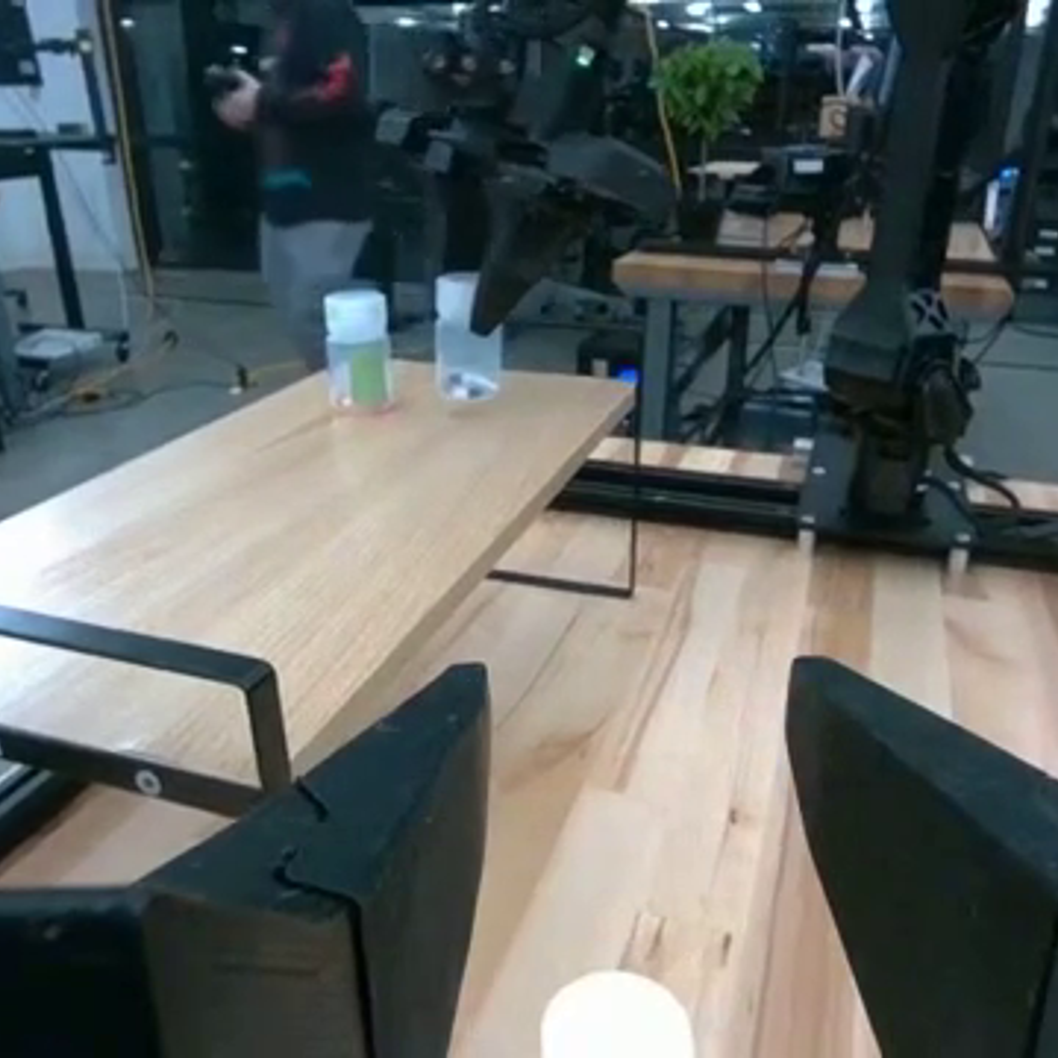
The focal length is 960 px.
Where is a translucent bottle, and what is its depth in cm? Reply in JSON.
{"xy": [465, 351], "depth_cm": 49.6}
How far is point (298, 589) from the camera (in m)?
0.332
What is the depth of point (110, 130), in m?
4.102
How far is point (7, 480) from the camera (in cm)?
300.3
